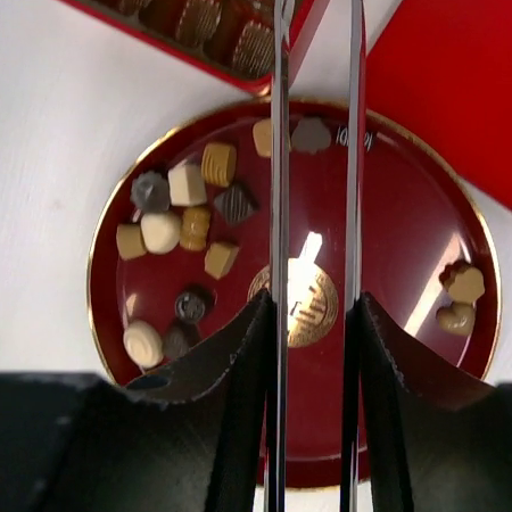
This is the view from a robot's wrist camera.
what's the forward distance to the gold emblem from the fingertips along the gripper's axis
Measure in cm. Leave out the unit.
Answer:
11.1
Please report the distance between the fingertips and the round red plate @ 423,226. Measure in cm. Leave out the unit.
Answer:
19.7
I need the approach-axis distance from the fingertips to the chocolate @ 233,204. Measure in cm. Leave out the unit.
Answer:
14.4
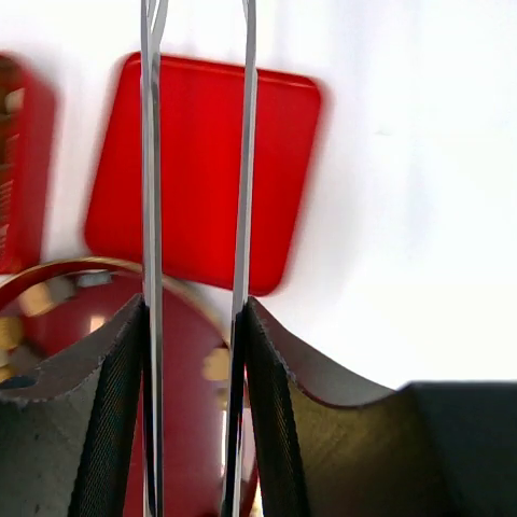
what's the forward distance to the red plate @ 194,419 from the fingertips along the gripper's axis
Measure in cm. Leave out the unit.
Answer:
4.2
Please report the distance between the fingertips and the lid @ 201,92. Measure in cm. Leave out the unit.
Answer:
27.1
